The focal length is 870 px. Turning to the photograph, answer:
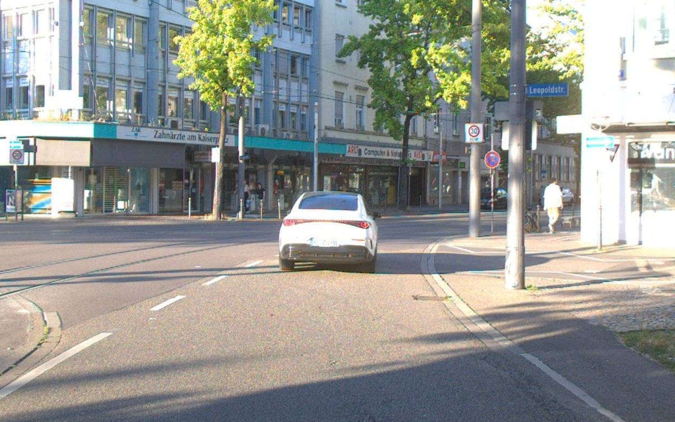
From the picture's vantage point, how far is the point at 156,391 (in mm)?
6625

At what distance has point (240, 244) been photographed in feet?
76.8

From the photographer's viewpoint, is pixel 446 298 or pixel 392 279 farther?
pixel 392 279

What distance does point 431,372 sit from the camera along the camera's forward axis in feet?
24.5

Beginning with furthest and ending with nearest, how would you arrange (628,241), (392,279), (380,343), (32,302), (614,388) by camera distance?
1. (628,241)
2. (392,279)
3. (32,302)
4. (380,343)
5. (614,388)

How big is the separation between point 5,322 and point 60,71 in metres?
31.1

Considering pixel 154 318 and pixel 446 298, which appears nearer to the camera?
pixel 154 318

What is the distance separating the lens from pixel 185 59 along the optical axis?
130 feet

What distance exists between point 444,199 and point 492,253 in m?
47.8

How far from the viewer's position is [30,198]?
4409 cm

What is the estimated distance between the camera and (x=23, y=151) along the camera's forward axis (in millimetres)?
36598

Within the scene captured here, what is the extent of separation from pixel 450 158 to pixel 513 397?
66730mm

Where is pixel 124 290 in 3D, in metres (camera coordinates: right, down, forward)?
(-3.16, 1.12, 12.96)

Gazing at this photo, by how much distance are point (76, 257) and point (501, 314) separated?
10441 millimetres

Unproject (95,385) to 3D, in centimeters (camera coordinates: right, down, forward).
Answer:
(-185, 127, 671)

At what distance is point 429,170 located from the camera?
6764 centimetres

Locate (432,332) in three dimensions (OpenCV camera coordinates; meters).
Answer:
(1.05, 1.28, 9.60)

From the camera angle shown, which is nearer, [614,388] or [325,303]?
[614,388]

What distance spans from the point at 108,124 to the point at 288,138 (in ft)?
50.9

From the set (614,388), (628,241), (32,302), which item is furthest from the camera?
(628,241)

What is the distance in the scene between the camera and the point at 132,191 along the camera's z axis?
139ft

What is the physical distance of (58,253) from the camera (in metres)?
19.6

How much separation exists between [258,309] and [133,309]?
158 centimetres
